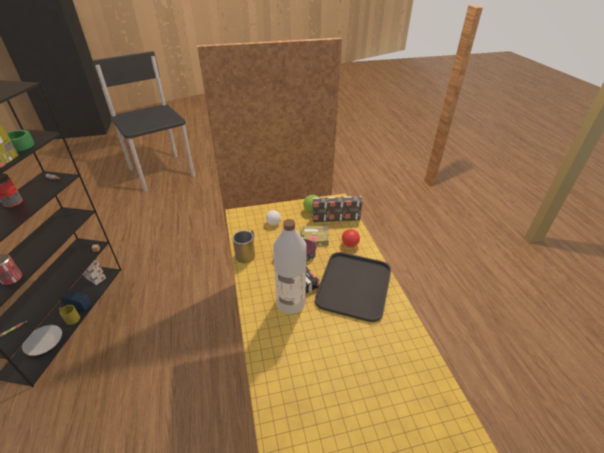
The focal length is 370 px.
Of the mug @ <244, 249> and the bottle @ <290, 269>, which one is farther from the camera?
the mug
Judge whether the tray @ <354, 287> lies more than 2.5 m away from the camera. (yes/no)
no
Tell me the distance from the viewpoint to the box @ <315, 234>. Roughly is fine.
1.3 m
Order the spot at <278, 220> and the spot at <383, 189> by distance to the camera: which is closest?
the spot at <278, 220>
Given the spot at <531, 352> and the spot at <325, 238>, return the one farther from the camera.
the spot at <531, 352>
